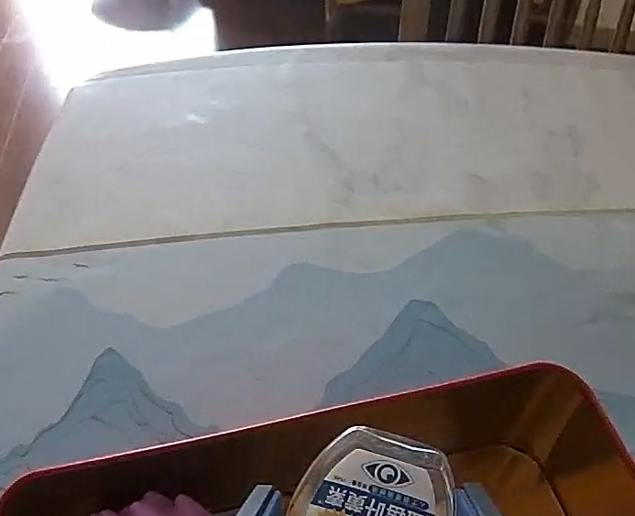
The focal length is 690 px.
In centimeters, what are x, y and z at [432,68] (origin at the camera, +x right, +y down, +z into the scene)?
(7.6, -12.9, 44.8)

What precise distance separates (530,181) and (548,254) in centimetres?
5.7

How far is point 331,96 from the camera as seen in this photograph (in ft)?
1.362

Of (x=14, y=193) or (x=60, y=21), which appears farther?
(x=60, y=21)

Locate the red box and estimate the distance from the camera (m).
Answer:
(568,380), 0.199 m

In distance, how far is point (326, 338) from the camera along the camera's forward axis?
0.285m

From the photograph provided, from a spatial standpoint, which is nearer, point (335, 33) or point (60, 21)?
point (335, 33)

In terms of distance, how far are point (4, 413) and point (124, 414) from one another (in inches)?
2.02

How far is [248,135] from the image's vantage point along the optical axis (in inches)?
15.07

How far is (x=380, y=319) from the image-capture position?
0.293m

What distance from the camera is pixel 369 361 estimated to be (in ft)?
0.910

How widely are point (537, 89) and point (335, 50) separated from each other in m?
0.139

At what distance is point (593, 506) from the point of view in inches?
7.78

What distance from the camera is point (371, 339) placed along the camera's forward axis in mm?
285

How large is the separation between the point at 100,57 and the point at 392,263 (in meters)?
1.895

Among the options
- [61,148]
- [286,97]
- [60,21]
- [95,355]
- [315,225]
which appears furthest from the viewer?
[60,21]

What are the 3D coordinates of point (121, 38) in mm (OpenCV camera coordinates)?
(-625, -708, 2052)

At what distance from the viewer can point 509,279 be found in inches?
12.38

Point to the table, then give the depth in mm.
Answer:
[466, 157], 380 mm
